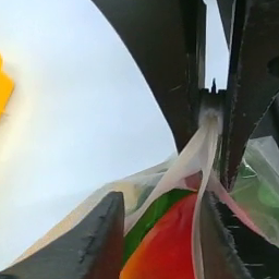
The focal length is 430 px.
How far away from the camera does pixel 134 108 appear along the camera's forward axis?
42.7cm

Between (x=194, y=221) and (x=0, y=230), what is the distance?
1.064 ft

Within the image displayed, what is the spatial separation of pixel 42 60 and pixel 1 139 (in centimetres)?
9.5

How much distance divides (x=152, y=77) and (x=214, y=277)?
2.26 inches

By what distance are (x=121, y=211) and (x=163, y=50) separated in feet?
0.17

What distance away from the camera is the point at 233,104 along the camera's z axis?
0.412 feet

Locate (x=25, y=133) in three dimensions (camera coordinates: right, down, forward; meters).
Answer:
(-0.119, -0.006, 0.449)

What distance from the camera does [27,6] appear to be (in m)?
0.49

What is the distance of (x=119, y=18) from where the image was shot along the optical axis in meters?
0.10

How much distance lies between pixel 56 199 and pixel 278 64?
0.34 meters

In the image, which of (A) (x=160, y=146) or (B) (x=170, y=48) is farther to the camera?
(A) (x=160, y=146)

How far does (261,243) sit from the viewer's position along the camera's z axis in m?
0.10

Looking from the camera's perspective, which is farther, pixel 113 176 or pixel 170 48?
pixel 113 176

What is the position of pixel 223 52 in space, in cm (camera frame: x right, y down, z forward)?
(8.3, -8.6, 41.8)

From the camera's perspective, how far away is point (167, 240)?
5.99 inches

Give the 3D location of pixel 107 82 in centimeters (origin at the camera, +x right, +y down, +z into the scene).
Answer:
(-3.4, -5.9, 44.1)

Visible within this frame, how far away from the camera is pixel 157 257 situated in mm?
149

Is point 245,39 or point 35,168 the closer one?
point 245,39

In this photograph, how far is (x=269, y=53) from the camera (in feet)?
0.35

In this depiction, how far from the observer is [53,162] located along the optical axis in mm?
433
